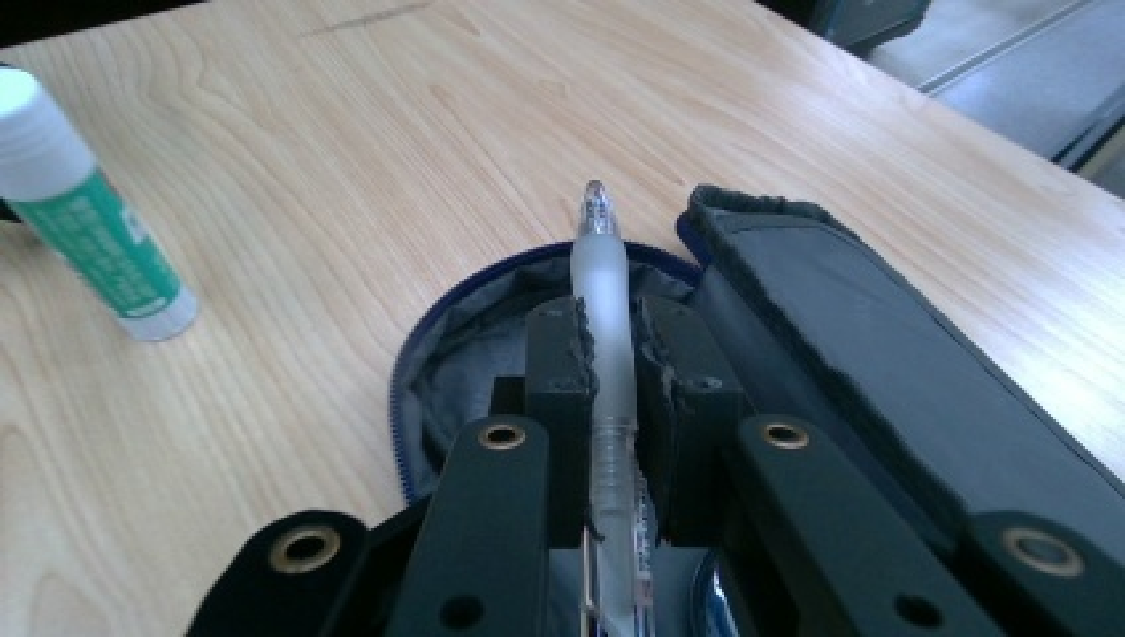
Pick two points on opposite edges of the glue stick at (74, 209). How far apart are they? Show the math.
Physical size ≈ 2.5 cm
Endpoints: (39, 235), (110, 185)
Size in pixels = √((110 − 39)² + (235 − 185)²) = 87 px
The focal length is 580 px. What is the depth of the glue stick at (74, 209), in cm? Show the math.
Distance = focal length × physical size ÷ size in pixels = 580 × 2.5 ÷ 87 = 16.7 cm
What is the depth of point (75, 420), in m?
0.197
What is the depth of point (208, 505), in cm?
18.3
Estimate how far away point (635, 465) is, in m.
0.093
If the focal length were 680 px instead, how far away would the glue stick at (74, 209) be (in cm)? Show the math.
Distance = focal length × physical size ÷ size in pixels = 680 × 2.5 ÷ 87 = 19.5 cm
